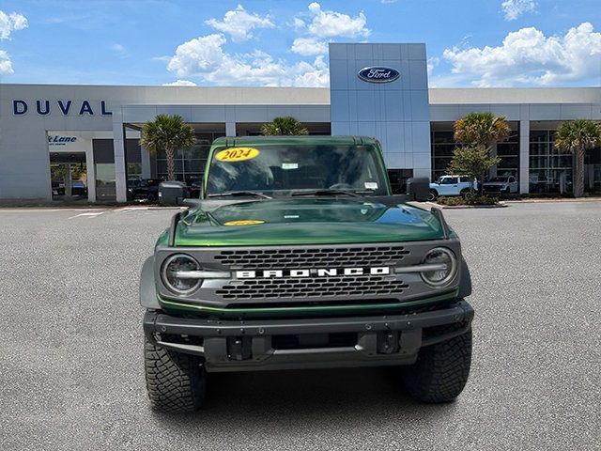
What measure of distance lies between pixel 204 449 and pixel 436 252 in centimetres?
187

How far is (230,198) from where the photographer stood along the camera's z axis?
460 centimetres

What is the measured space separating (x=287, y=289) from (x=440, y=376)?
1.34 meters

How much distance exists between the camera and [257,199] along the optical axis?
14.8ft

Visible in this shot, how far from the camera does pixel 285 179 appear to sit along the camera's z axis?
479cm

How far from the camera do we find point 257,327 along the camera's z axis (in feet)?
10.1

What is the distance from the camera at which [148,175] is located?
4300 cm

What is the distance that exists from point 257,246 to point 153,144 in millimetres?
30998

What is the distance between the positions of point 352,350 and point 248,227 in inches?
38.4

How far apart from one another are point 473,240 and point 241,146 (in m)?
9.57

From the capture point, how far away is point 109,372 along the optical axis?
4598 millimetres

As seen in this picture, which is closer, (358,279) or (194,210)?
(358,279)

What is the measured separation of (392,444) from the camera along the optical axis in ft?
10.8

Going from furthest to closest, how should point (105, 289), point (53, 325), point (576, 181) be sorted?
point (576, 181)
point (105, 289)
point (53, 325)

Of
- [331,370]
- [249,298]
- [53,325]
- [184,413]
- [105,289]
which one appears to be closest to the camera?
[249,298]

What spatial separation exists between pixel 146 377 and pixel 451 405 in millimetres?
2144

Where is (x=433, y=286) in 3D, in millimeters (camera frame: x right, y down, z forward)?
(816, 372, 3295)

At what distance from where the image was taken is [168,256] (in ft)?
10.6

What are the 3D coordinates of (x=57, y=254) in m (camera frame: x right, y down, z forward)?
(-5.27, 0.62, 11.65)

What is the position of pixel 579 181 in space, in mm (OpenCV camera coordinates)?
(18909, -2955, 36312)

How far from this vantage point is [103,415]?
12.3 feet

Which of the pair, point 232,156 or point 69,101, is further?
point 69,101

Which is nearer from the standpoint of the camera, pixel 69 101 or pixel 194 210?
pixel 194 210
